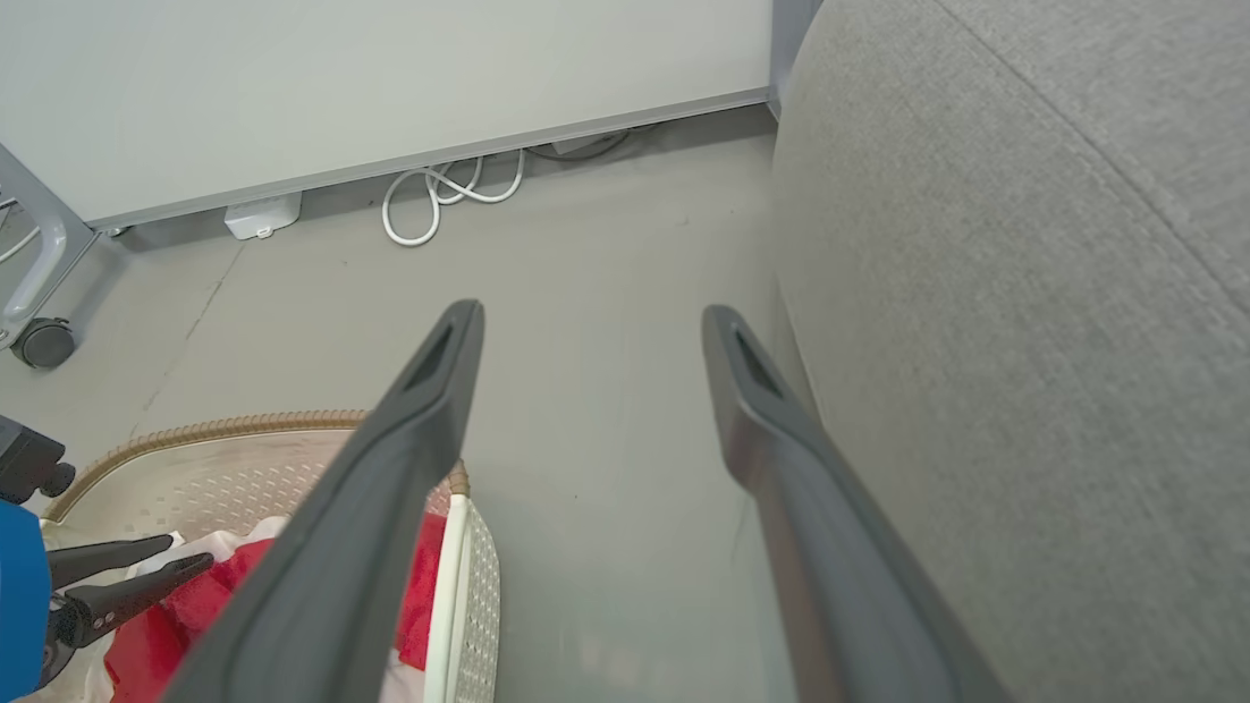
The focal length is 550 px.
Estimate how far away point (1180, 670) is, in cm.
10.4
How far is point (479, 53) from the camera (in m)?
0.60
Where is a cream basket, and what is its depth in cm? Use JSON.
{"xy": [195, 480], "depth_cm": 38.3}
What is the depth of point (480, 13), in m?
0.57
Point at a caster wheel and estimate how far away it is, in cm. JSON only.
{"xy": [43, 347], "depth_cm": 65.2}
